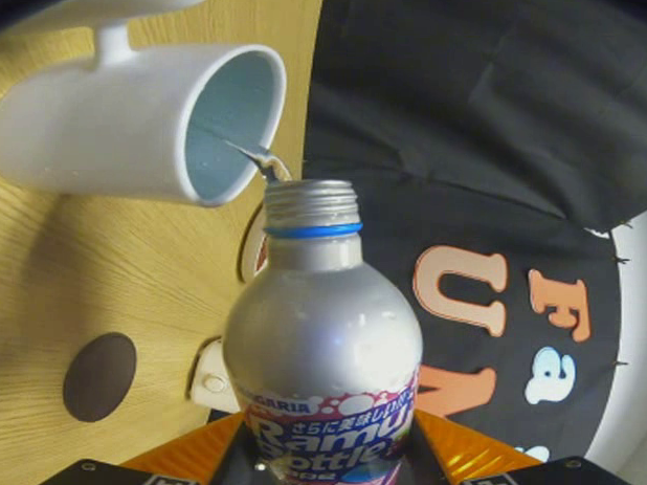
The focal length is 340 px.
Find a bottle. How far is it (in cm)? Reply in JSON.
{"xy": [325, 345], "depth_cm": 8.9}
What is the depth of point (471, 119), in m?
0.679
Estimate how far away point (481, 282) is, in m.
0.853
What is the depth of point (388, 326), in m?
0.096
